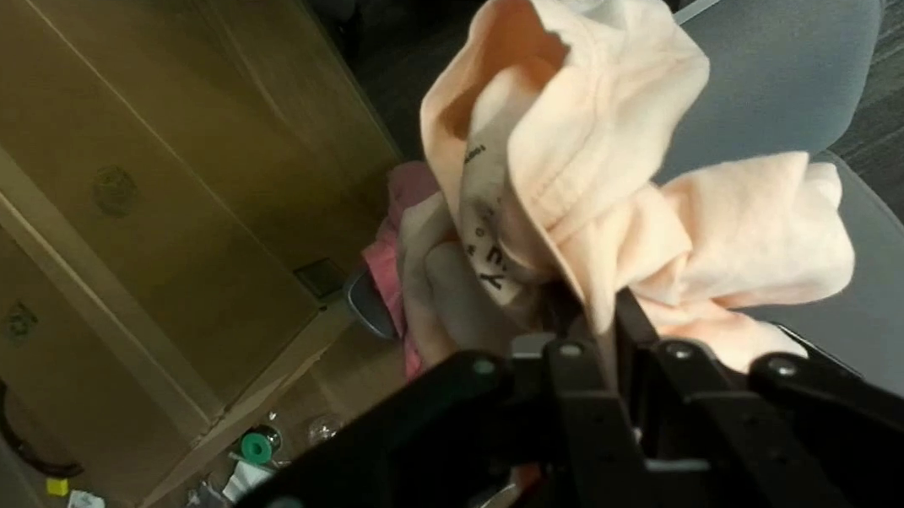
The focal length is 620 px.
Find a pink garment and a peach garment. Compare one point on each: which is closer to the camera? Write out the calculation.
Pink garment: at (413, 185), depth ≈ 47.7 cm
Peach garment: at (560, 99), depth ≈ 16.0 cm
Depths: 16.0 < 47.7
Closer to the camera: peach garment
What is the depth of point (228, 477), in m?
0.961
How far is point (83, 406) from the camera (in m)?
0.670
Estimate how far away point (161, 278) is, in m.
0.616
